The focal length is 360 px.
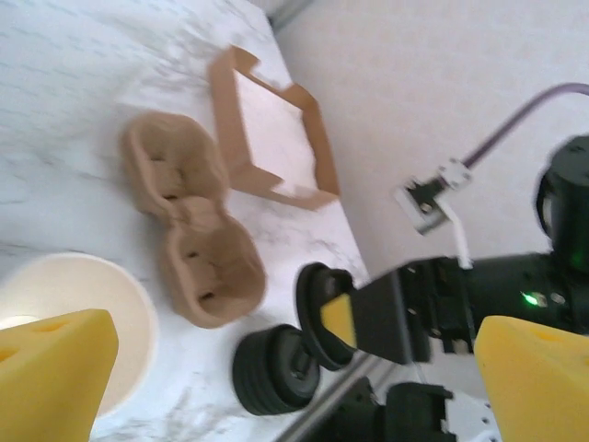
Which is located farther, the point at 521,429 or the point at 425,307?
the point at 425,307

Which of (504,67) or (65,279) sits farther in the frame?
(504,67)

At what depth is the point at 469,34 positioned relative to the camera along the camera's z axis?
0.623 metres

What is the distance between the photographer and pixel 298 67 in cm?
82.4

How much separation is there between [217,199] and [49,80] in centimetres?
19.4

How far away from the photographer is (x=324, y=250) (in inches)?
24.02

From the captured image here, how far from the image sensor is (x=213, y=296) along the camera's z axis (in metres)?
0.370

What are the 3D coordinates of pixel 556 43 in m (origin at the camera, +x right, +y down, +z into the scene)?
(0.411, -0.274, 0.557)

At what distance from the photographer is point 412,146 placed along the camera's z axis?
0.697 meters

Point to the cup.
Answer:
(64,304)

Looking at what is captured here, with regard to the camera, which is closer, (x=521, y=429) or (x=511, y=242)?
(x=521, y=429)

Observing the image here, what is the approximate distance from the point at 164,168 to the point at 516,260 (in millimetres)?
333

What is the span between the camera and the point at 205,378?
355 millimetres

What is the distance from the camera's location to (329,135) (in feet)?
2.608

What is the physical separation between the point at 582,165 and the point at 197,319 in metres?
0.288

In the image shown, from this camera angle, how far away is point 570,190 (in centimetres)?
17.7

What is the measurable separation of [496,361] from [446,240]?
2.093ft

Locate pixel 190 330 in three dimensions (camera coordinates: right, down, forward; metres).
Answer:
(-0.103, 0.111, 0.361)
